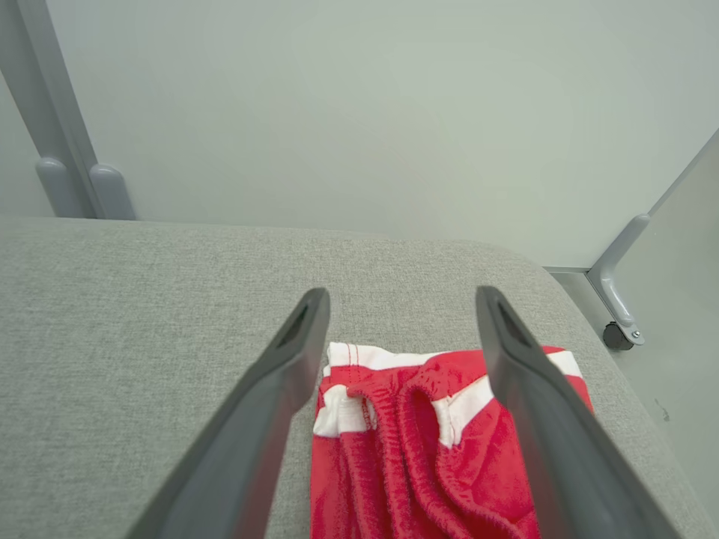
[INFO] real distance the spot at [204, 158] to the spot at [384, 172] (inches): 10.3
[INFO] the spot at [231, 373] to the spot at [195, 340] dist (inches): 1.2
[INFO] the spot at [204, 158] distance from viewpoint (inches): 20.9
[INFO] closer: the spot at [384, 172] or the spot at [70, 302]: spot at [70, 302]
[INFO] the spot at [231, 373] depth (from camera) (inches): 8.1
